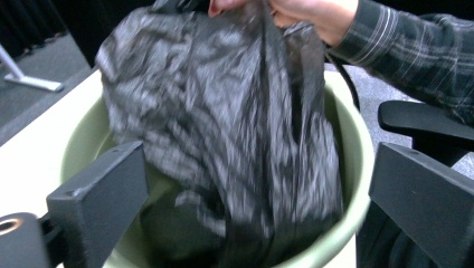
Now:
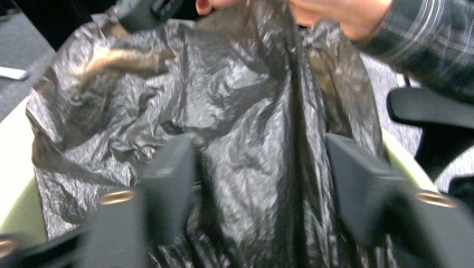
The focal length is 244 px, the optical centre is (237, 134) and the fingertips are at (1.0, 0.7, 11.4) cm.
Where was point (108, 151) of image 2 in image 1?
[144, 87]
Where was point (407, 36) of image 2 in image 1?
[370, 41]
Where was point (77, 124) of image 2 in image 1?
[127, 68]
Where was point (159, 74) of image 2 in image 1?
[180, 42]
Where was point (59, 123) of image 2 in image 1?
[116, 66]
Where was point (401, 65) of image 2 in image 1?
[371, 66]
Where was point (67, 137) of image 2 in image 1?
[120, 76]
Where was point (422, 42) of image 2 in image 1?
[382, 47]
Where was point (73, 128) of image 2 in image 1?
[124, 71]
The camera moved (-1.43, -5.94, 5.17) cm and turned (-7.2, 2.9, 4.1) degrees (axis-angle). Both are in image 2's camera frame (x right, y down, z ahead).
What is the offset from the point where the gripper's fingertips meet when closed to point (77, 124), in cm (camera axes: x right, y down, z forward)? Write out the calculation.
In image 1: (127, 68)
Lens distortion: small
Without the rotation = (127, 68) rotated by (7.2, -2.9, -4.1) degrees = (101, 41)
Shift in y = 41 - 124 = -83 px
Pixels from centre = 41 - 134 = -93 px
Depth = (focal length * move down - pixels from centre * move ahead) / shift = (244 * (-5.94) - (-93) * 5.17) / (-83) = (-1449.36 - (-480.81)) / (-83) = -968.55 / (-83) = 11.7 cm
Right of the camera = (x - centre x) * depth / focal length = (77 - 237) * 11.7 / 244 = -7.7 cm
Down from the camera = (y - centre y) * depth / focal length = (124 - 134) * 11.7 / 244 = -0.5 cm
From the fingertips = (right, down, depth) - fingertips = (-7.7, -0.5, 11.7) - (1.0, 0.7, 11.4) = (-8.7, -1.2, 0.3) cm
Between the fingers? no
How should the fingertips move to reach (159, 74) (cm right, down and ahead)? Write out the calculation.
In image 1: (180, 42)
Lens distortion: small
Without the rotation = (180, 42) rotated by (7.2, -2.9, -4.1) degrees = (155, 9)
Shift in y = 9 - 74 = -65 px
Pixels from centre = 9 - 134 = -125 px
Depth = (focal length * move down - pixels from centre * move ahead) / shift = (244 * (-5.94) - (-125) * 5.17) / (-65) = (-1449.36 - (-646.25)) / (-65) = -803.11 / (-65) = 12.4 cm
Right of the camera = (x - centre x) * depth / focal length = (159 - 237) * 12.4 / 244 = -4.0 cm
Down from the camera = (y - centre y) * depth / focal length = (74 - 134) * 12.4 / 244 = -3.0 cm
From the fingertips = (right, down, depth) - fingertips = (-4.0, -3.0, 12.4) - (1.0, 0.7, 11.4) = (-5.0, -3.7, 1.0) cm
Between the fingers? no
